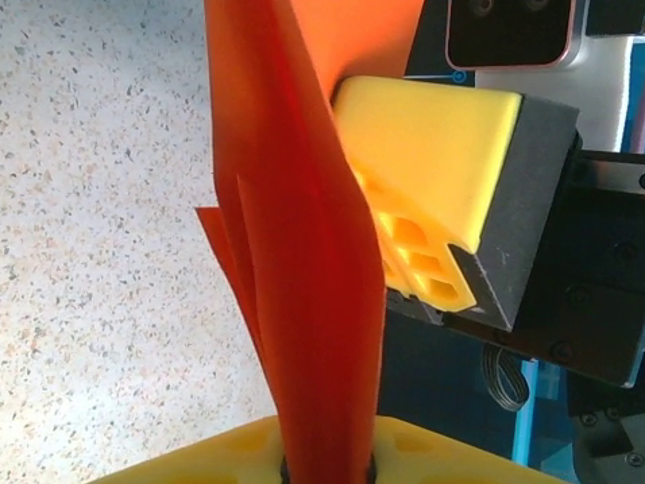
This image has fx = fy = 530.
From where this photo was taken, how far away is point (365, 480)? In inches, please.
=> About 2.7 inches from the camera.
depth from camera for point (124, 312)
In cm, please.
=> About 28.2 centimeters from the camera.
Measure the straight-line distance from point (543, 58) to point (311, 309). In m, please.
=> About 0.135 meters.
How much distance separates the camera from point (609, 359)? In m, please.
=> Looks like 0.133 meters.
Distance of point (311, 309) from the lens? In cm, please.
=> The camera is 7.0 centimeters from point (311, 309).
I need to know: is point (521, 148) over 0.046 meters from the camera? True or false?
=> true
